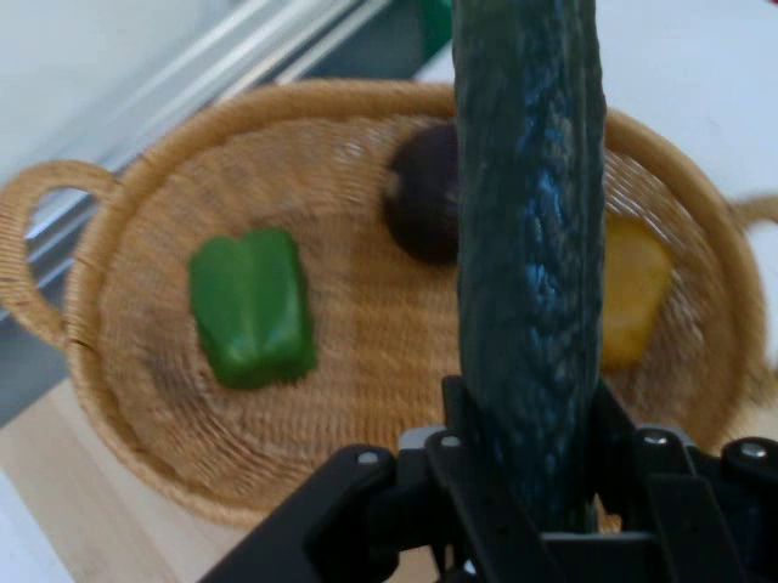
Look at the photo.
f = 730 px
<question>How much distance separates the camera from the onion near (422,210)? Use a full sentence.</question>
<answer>The onion near (422,210) appears at a camera distance of 40.9 cm.</answer>
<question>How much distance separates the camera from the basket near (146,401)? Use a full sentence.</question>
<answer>The basket near (146,401) appears at a camera distance of 40.7 cm.</answer>
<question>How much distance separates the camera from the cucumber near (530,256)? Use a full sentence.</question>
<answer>The cucumber near (530,256) appears at a camera distance of 15.1 cm.</answer>
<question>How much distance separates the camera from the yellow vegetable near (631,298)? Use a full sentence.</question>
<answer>The yellow vegetable near (631,298) appears at a camera distance of 38.7 cm.</answer>
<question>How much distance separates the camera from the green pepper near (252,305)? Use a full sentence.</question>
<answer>The green pepper near (252,305) appears at a camera distance of 38.8 cm.</answer>
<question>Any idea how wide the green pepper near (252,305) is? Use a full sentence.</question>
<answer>The green pepper near (252,305) is roughly 6.0 cm across.</answer>
